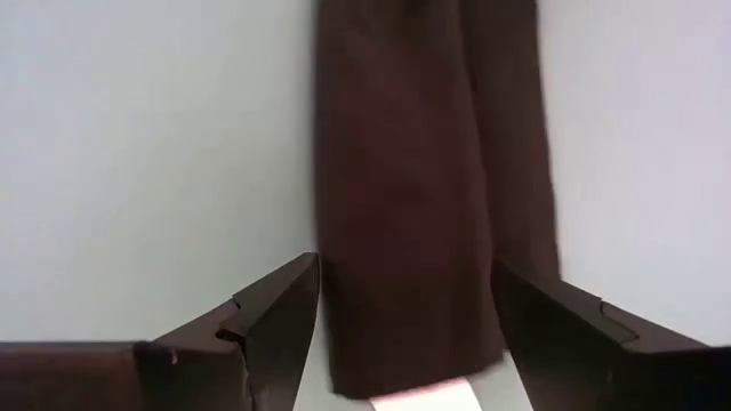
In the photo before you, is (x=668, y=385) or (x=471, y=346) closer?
(x=668, y=385)

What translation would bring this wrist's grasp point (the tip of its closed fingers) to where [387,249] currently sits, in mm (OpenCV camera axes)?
(-3, -3, 22)

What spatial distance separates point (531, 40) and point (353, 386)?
152 millimetres

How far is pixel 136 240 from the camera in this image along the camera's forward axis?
126mm

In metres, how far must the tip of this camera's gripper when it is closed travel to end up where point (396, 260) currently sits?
0.02

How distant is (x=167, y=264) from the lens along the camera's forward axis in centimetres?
12.8

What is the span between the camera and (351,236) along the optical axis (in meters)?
0.13

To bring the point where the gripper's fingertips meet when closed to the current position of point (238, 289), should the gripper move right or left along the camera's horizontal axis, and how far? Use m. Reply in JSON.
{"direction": "left", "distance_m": 0.056}

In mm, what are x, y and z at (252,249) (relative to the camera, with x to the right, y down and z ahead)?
(-40, 15, 133)

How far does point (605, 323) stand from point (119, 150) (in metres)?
0.15

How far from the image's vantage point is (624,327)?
0.208 ft

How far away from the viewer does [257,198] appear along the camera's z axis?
0.13m

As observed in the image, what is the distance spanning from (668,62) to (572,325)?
0.17 m

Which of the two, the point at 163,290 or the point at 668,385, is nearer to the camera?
the point at 668,385

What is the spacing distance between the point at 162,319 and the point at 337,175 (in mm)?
78

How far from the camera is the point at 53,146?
4.81 inches

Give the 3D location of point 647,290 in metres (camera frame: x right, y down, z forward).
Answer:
(0.126, 0.038, 0.164)

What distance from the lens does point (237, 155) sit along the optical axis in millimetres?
133

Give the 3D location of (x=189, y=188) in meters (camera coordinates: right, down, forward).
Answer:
(-0.062, -0.006, 0.130)

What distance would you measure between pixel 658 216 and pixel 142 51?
0.22m

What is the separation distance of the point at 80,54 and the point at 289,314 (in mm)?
119

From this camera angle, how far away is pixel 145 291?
0.13 meters

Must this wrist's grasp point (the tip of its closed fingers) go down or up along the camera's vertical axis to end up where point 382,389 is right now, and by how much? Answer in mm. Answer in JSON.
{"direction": "down", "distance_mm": 46}

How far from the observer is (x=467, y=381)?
0.472 ft

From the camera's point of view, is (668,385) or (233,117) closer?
(668,385)
